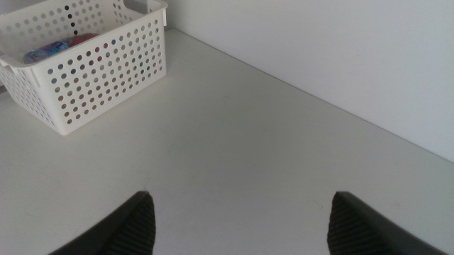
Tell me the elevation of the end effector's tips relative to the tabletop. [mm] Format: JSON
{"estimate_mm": 283}
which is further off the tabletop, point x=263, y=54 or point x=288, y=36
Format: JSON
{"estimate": "point x=288, y=36"}
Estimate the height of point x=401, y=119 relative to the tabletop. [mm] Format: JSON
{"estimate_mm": 33}
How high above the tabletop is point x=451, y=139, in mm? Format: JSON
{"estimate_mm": 38}
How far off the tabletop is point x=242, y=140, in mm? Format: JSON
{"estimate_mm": 0}
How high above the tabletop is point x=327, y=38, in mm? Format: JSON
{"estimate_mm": 126}
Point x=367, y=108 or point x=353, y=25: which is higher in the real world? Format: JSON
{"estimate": "point x=353, y=25"}
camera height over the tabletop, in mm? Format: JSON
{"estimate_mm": 387}
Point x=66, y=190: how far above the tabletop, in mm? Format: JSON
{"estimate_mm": 0}
